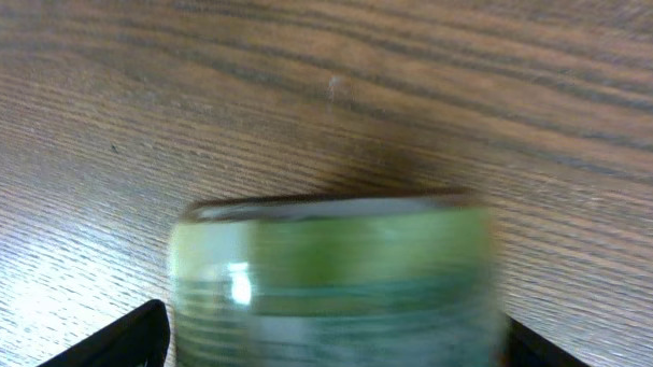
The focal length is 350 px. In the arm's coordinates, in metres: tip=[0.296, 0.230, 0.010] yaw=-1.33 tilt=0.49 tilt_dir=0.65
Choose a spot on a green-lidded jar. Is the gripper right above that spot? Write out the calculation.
Green-lidded jar: at (334, 288)
Where the gripper would land: (312, 321)
Error right in the picture ≈ 0.009 m
Error up in the picture ≈ 0.015 m
Picture right, in the arm's axes = (cos(yaw), sin(yaw)) = (cos(-1.33), sin(-1.33)) = (0.238, -0.971)
Picture up, in the arm's axes = (-sin(yaw), cos(yaw)) = (0.971, 0.238)
Move = error right × picture right + error up × picture up = 0.009 × (0.238, -0.971) + 0.015 × (0.971, 0.238) = (0.017, -0.005) m
New position = tip + move = (0.296, 0.230) + (0.017, -0.005) = (0.313, 0.225) m
Length of the move = √(0.017² + (-0.005)²) = 0.018 m
Lined up (within 0.02 m)? 0.018 < 0.02, so yes
